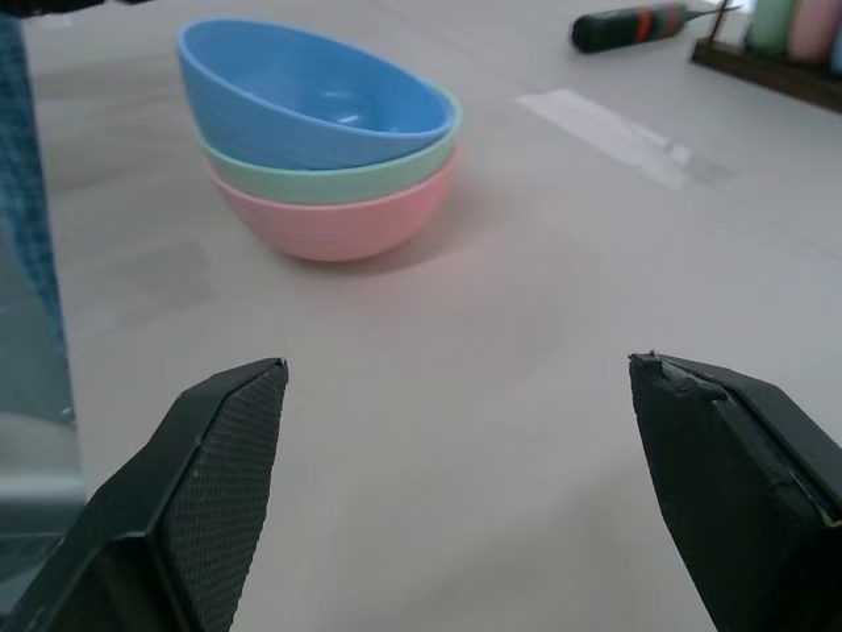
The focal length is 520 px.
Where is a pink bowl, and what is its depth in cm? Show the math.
Position in the image: (358, 229)
Endpoints: (241, 217), (441, 202)
Apparent span = √((441 - 241)² + (217 - 202)²) = 201 px
True span ≈ 10.4 cm
Distance = focal length · true span / apparent span = 520 · 10.4 / 201 = 26.9 cm
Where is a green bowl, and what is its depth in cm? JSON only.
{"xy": [384, 178], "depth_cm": 23.7}
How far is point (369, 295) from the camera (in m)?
0.272
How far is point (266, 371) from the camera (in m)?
0.091
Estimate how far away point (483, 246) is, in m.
0.301
